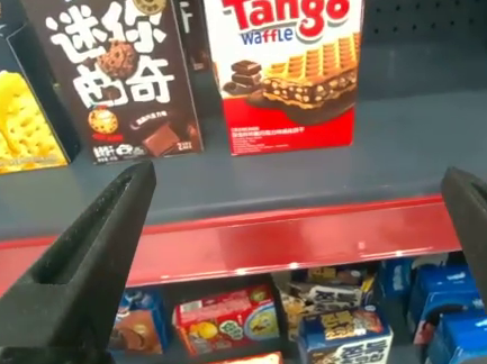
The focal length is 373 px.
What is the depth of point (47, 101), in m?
0.28
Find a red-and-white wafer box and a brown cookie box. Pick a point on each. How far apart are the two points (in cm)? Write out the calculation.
Red-and-white wafer box: pixel (290, 64), depth ~ 25.2 cm
Brown cookie box: pixel (116, 74), depth ~ 25.4 cm
Gap in the image plane ~ 12.0 cm
Depth gap = 25.4 - 25.2 = 0.2 cm
Straight-line distance = sqrt(gap in the image plane**2 + depth gap**2) = sqrt(12.0**2 + 0.2**2) = 12.0 cm
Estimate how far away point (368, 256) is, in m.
0.26
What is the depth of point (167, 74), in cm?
25.8
